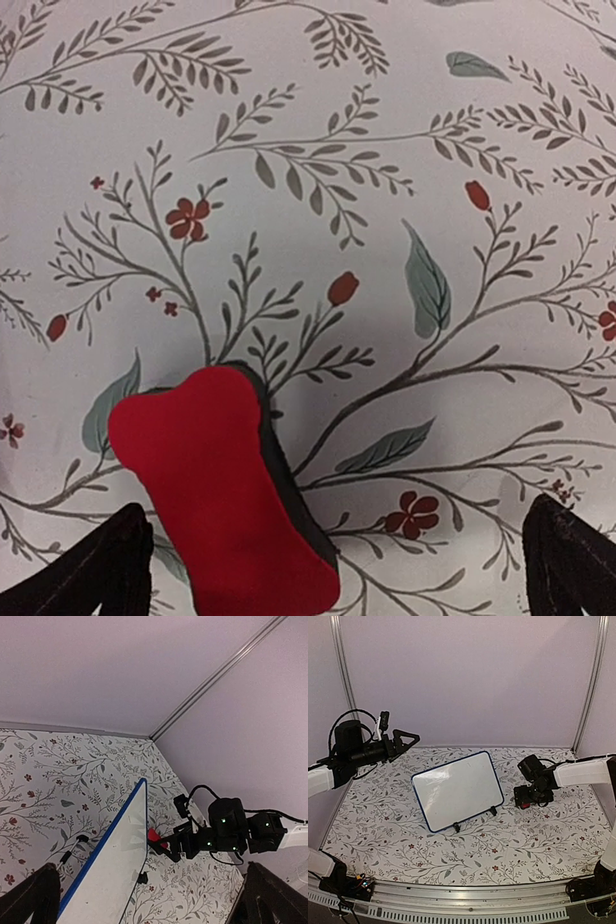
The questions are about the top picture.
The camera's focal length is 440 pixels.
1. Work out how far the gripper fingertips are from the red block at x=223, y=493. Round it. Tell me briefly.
roughly 3 centimeters
